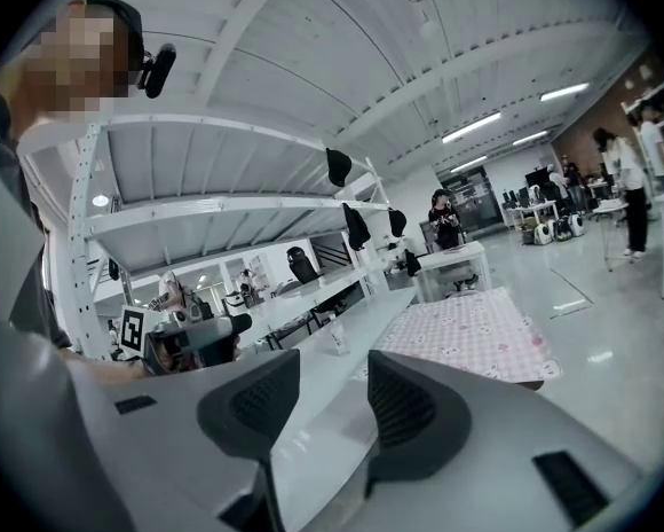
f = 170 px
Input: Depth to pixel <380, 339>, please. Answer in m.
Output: Pixel <380, 339> sits about 0.845 m away.
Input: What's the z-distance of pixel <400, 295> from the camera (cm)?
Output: Close to 152.9 cm.
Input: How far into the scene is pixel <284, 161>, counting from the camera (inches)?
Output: About 39.1 in.
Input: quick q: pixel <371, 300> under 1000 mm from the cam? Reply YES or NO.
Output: NO
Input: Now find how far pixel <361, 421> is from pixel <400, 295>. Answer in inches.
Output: About 49.5 in.
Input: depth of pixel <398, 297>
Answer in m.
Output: Somewhere near 1.483 m.
